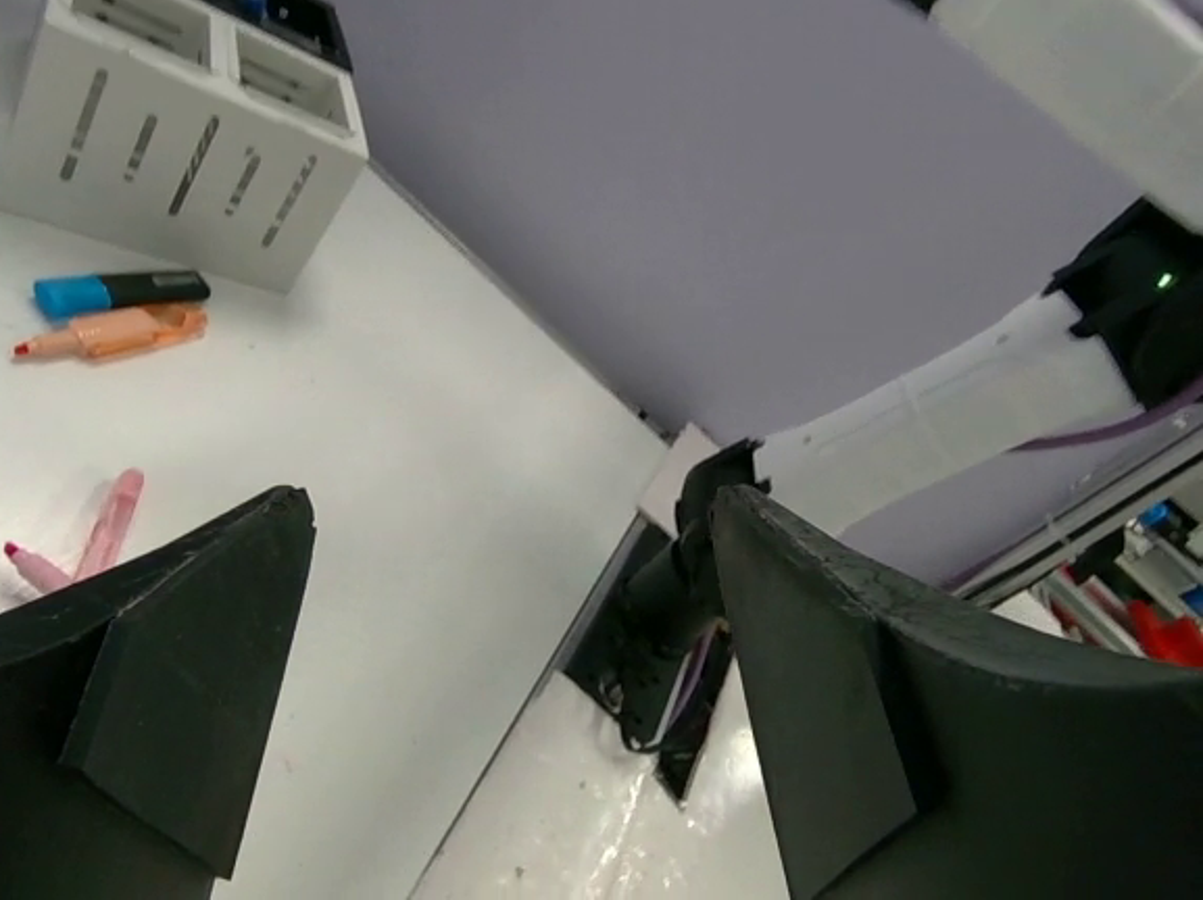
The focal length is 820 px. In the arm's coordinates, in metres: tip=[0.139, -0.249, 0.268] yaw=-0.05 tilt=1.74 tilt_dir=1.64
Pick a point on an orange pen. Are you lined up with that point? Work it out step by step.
Orange pen: at (140, 328)
Spot straight below the gripper: below the image
Gap right in the image ≈ -0.101 m
Gap up in the image ≈ 0.291 m
Image right, in the arm's axes = (cos(yaw), sin(yaw)) = (cos(-0.05), sin(-0.05)) = (0.999, -0.050)
Image up, in the arm's axes = (-sin(yaw), cos(yaw)) = (0.050, 0.999)
Move = gap right · image right + gap up · image up = -0.101 · (0.999, -0.050) + 0.291 · (0.050, 0.999) = (-0.086, 0.296) m
Goal = tip + move = (0.139, -0.249) + (-0.086, 0.296) = (0.053, 0.047) m
Distance to move = √((-0.086)² + 0.296²) = 0.308 m
Lined up (within 0.02 m)? 0.308 ≥ 0.02, so no
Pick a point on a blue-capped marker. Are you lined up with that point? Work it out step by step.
Blue-capped marker: at (84, 294)
Spot straight below the gripper: below the image
Gap right in the image ≈ -0.135 m
Gap up in the image ≈ 0.292 m
Image right, in the arm's axes = (cos(yaw), sin(yaw)) = (cos(-0.05), sin(-0.05)) = (0.999, -0.050)
Image up, in the arm's axes = (-sin(yaw), cos(yaw)) = (0.050, 0.999)
Move = gap right · image right + gap up · image up = -0.135 · (0.999, -0.050) + 0.292 · (0.050, 0.999) = (-0.120, 0.298) m
Goal = tip + move = (0.139, -0.249) + (-0.120, 0.298) = (0.019, 0.049) m
Distance to move = √((-0.120)² + 0.298²) = 0.321 m
Lined up (within 0.02 m)? 0.321 ≥ 0.02, so no
